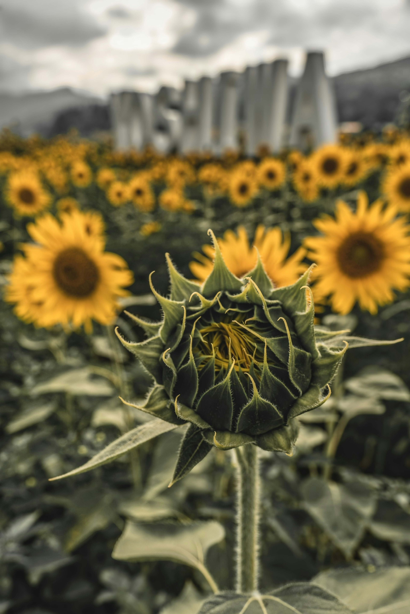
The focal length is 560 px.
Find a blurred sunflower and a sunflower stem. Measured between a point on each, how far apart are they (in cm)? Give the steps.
Blurred sunflower: at (67, 276), depth ≈ 68.3 cm
Sunflower stem: at (247, 517), depth ≈ 30.2 cm
Gap across the image ≈ 24.3 cm
Depth gap = 68.3 − 30.2 = 38.1 cm
Total distance = √(gap across the image² + depth gap²) = √(24.3² + 38.1²) = 45.2 cm
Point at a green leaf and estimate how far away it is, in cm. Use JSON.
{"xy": [123, 445], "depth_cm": 24.2}
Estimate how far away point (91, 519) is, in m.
0.571
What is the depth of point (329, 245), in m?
0.669
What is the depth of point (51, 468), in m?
0.732
